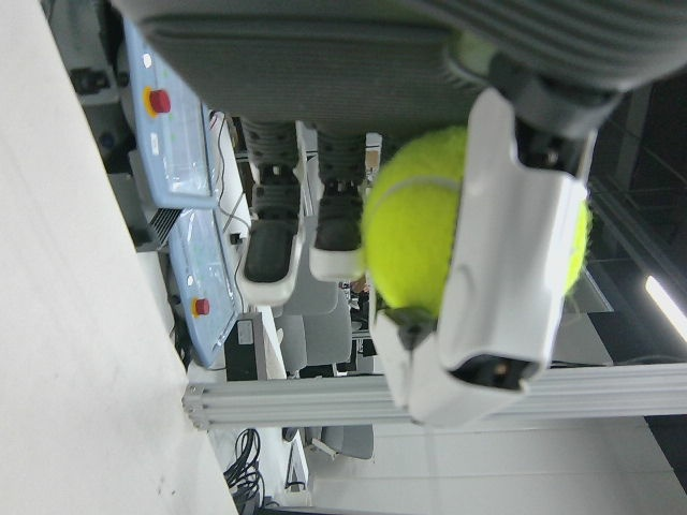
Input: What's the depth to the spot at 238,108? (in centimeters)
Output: Roughly 10.0 centimeters.
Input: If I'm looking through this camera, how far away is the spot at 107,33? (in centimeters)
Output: The depth is 57.7 centimeters.
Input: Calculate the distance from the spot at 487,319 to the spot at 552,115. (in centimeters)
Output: Close to 3.2 centimeters.
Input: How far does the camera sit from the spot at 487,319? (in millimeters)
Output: Somewhere near 79 millimeters.
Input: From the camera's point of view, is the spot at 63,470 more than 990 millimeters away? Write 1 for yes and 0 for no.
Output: 0
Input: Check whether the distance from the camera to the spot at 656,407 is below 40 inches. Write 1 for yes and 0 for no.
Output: 1
